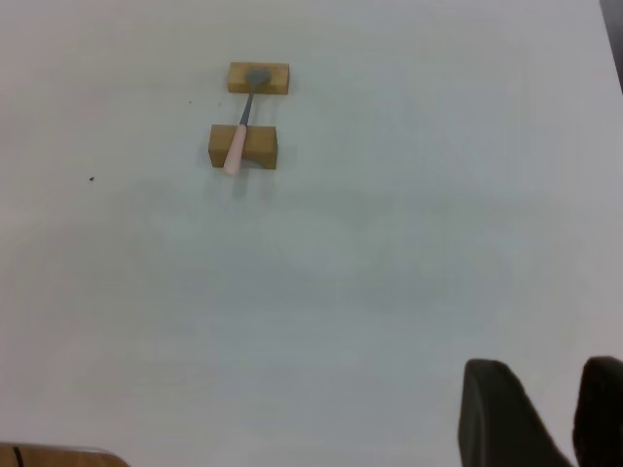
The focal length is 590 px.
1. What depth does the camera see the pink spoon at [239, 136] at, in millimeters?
around 541 millimeters
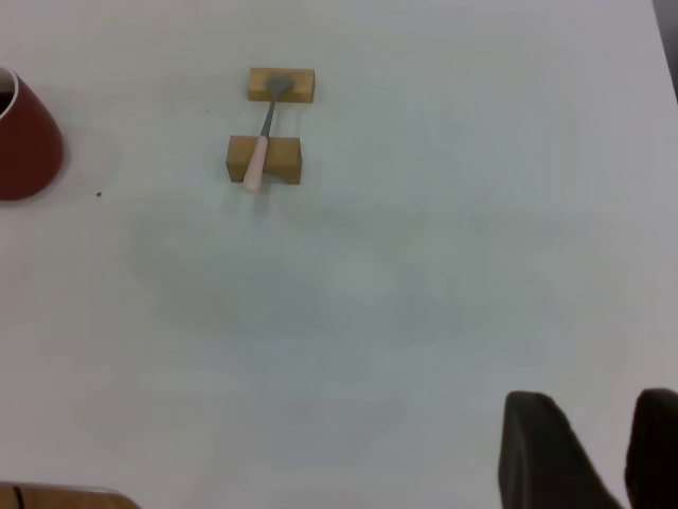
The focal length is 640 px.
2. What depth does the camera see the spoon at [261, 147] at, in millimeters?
around 542 millimeters
